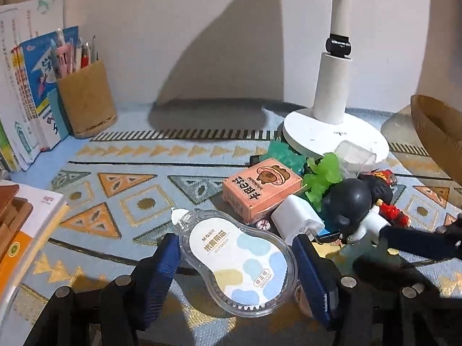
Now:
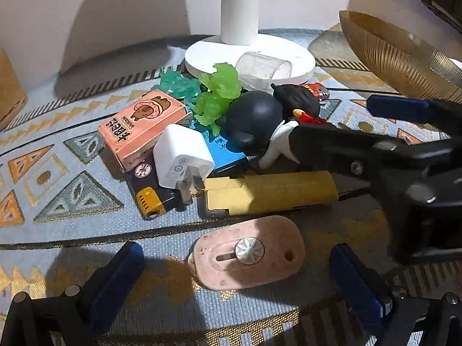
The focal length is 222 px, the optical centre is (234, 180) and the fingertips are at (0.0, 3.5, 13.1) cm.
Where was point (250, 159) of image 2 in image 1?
[342, 232]
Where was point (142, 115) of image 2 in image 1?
[267, 180]
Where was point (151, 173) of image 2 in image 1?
[271, 229]
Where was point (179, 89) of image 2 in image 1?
[290, 163]
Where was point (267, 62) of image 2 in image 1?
[360, 153]
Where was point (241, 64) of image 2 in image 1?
[338, 151]
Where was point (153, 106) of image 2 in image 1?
[275, 174]
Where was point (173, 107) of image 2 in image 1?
[292, 178]
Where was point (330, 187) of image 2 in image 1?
[396, 258]
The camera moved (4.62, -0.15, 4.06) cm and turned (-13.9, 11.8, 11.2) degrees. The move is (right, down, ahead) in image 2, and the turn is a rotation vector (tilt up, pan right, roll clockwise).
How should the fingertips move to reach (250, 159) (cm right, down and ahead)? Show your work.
In image 1: (342, 232)
Lens distortion: too large to triangulate
Depth by eye ≈ 14.4 cm
Right of the camera = (x − centre x) × depth / focal length = (250 − 234) × 14.4 / 222 = 1.0 cm
Down from the camera = (y − centre y) × depth / focal length = (159 − 180) × 14.4 / 222 = -1.4 cm
Offset = (right, down, depth) − fingertips = (1.0, -1.4, 14.4) − (0.0, 3.5, 13.1) = (1.0, -4.9, 1.3) cm
Would the fingertips close on that exact spot? no
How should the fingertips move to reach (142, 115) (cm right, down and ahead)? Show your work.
In image 1: (267, 180)
Lens distortion: too large to triangulate
Depth by eye ≈ 13.6 cm
Right of the camera ≈ -6.2 cm
Down from the camera ≈ -4.4 cm
Offset = (right, down, depth) − fingertips = (-6.2, -4.4, 13.6) − (0.0, 3.5, 13.1) = (-6.2, -7.9, 0.5) cm
Would the fingertips close on that exact spot? no
